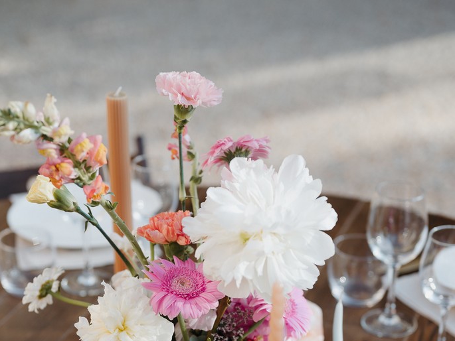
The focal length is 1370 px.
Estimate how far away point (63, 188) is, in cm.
140.1
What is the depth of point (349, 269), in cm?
190.9
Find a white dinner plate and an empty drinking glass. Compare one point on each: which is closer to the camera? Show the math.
White dinner plate: pixel (72, 221), depth ≈ 206.8 cm
Empty drinking glass: pixel (394, 249), depth ≈ 184.9 cm
Depths: 184.9 < 206.8
Closer to the camera: empty drinking glass
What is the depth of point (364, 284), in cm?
191.5
